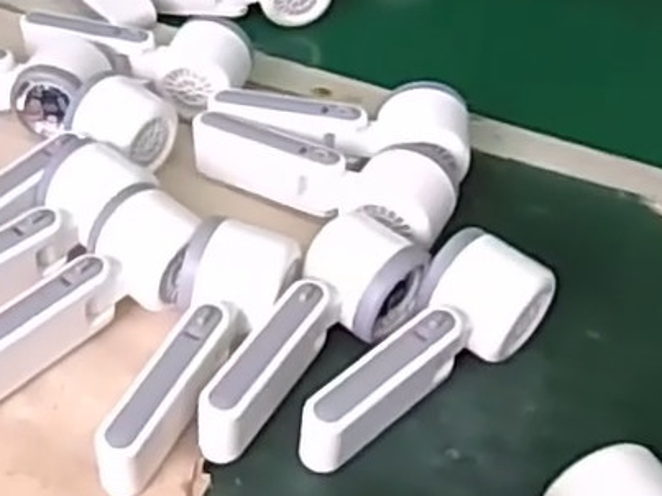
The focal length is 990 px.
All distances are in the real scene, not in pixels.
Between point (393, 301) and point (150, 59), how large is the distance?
0.257 meters

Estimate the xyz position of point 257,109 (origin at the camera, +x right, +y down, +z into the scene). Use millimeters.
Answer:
(-50, -92, 654)

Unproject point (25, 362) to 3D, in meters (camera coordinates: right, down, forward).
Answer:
(-0.158, 0.059, 0.496)

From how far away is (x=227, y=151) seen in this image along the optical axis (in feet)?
2.095

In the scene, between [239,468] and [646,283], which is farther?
[646,283]

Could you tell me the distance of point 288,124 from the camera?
0.654m

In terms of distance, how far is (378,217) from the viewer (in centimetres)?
58.7

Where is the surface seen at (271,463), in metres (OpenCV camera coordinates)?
(-0.031, 0.108, 0.498)

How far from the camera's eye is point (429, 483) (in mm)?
503

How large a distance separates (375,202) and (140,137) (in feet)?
0.502

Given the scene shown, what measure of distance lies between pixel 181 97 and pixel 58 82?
8.6cm

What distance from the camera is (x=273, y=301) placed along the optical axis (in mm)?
524

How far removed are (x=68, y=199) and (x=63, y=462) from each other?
0.158m

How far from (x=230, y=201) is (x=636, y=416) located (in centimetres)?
27.2

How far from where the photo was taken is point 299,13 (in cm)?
79.3

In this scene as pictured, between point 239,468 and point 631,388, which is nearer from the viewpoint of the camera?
point 239,468

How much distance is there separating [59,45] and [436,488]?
39.0 centimetres

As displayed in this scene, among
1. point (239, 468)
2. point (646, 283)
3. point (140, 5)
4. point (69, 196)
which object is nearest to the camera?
point (239, 468)

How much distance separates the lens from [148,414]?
463 mm

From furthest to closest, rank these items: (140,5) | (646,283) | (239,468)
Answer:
1. (140,5)
2. (646,283)
3. (239,468)

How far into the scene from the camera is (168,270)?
1.751 ft

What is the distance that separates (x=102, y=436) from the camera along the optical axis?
450 mm

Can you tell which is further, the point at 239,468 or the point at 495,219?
the point at 495,219
